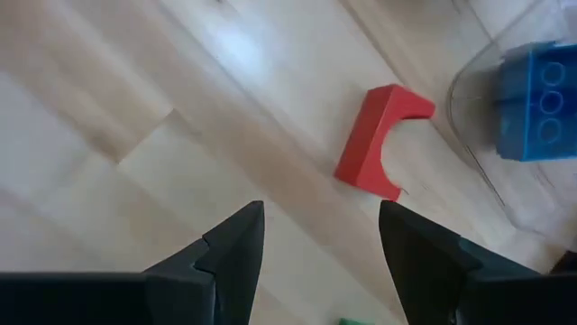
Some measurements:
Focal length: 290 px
[request] Turned a quarter turn counterclockwise, would the blue block at (536, 114) sit above the red arch block at (379, 140) in the picture?
[reply] yes
[request] Tap the red arch block at (379, 140) on its right side, camera view. Does the red arch block at (379, 140) end up farther or closer, relative to the blue block at (536, 114)?
[reply] farther
